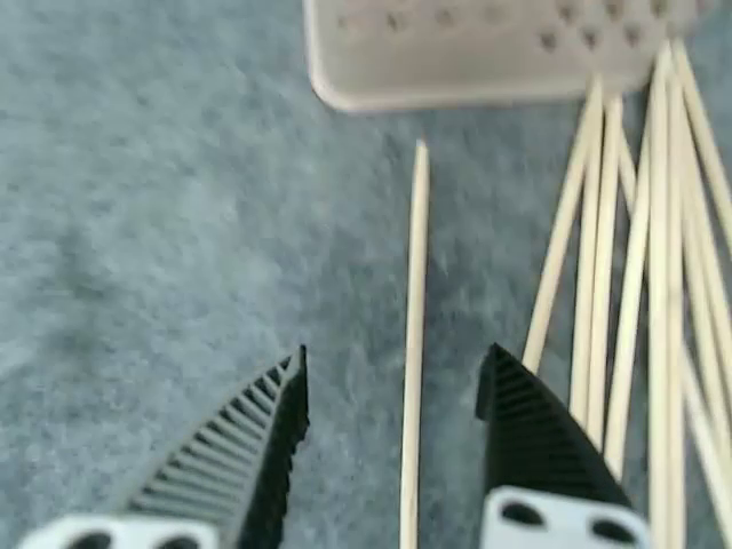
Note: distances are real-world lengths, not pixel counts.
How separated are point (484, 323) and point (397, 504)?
0.071 metres

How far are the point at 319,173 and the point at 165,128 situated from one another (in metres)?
0.067

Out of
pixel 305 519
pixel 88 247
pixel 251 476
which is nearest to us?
pixel 251 476

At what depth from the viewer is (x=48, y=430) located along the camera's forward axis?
7.24 inches

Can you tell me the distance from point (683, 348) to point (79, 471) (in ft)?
0.719

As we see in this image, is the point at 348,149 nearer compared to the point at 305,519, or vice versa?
the point at 305,519

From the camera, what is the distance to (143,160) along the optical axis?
209 mm

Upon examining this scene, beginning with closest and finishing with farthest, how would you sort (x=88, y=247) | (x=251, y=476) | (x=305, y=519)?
(x=251, y=476), (x=305, y=519), (x=88, y=247)

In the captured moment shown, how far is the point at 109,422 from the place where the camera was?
0.605 ft

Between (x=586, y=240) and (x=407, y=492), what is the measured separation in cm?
11.4

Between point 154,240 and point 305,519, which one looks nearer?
point 305,519

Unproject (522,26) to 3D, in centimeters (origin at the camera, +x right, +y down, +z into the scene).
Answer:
(5.2, -8.2, 17.1)

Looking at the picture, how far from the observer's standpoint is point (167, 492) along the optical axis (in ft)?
0.262

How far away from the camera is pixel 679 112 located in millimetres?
204

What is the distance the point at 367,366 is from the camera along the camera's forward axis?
188mm

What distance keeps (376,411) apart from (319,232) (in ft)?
0.232

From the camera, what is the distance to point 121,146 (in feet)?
0.690

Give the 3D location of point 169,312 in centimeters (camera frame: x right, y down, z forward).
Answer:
(-7.3, 1.4, 19.4)

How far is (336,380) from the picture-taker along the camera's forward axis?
7.37 inches

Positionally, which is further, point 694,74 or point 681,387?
point 694,74

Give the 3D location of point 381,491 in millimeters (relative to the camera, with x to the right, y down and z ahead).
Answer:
(6, 74, 179)

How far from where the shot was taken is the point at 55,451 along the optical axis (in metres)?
0.182
